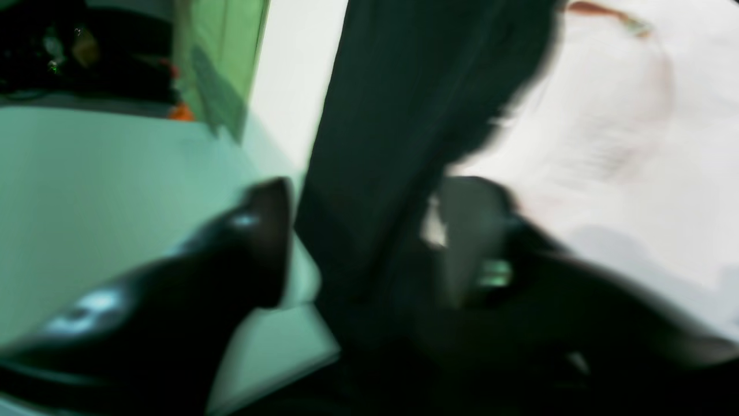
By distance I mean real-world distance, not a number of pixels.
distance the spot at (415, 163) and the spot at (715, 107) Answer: Looks like 19.4 centimeters.
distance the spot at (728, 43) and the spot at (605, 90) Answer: Looks like 4.9 centimeters.
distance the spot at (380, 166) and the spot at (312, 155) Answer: Looks like 13.7 centimeters.
